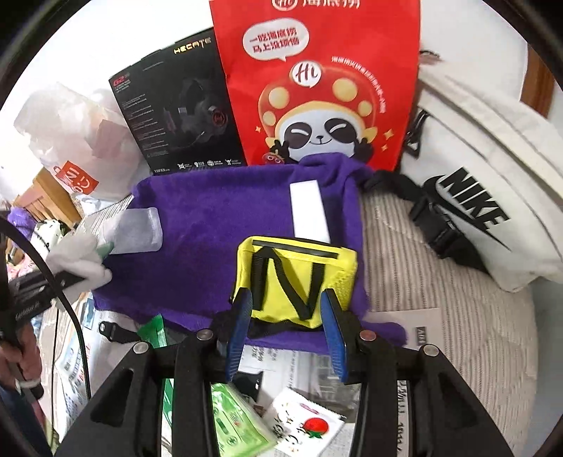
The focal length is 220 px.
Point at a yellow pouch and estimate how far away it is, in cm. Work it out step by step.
Position in the image: (286, 273)
Edge pixels: (236, 273), (352, 290)
Size in the image = sqrt((352 - 236)^2 + (290 - 273)^2) = 117 px
True size ≈ 9.7 cm
Depth = focal length * true size / size in the image = 220 * 9.7 / 117 = 18.2 cm
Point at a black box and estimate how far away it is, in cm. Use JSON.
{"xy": [172, 97], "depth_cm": 23.4}
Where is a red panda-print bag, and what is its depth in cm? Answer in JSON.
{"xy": [321, 75], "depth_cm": 19.2}
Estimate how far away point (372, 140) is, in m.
0.25
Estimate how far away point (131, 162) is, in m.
0.32
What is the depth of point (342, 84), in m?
0.19
